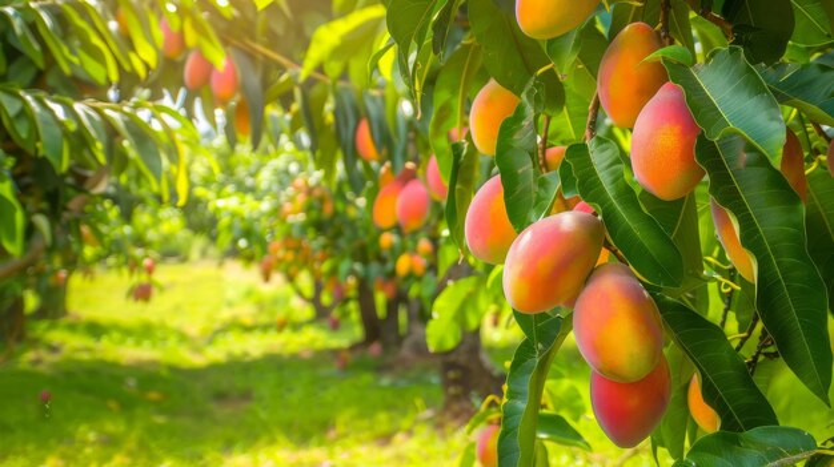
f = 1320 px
### What's the range from the camera to the mango cluster near (593, 300) in m? Roughly is fine.
1.2 meters.

### What's the range from the camera to the green leaf near (776, 254) in m? Roughly is fine.
1.2 meters.

### What's the range from the camera to the surface at (661, 120) in m? Roughly is fine.
1.2 meters.

### What's the range from the camera to the surface at (633, 240) in m? Roughly is fine.
1.2 meters.

### What's the range from the camera to the unripe mango near (617, 325) in m? Roughly is fine.
1.2 meters.

